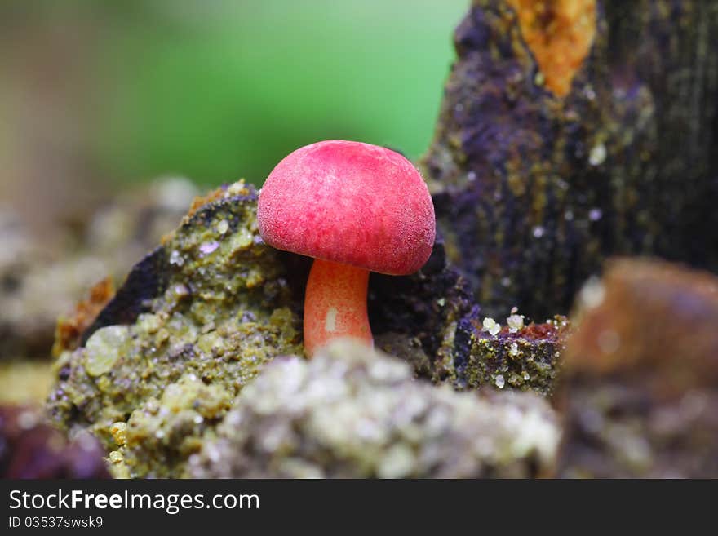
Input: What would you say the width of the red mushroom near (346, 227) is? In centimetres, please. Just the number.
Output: 2.5
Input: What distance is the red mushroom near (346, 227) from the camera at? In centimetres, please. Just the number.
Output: 14.4
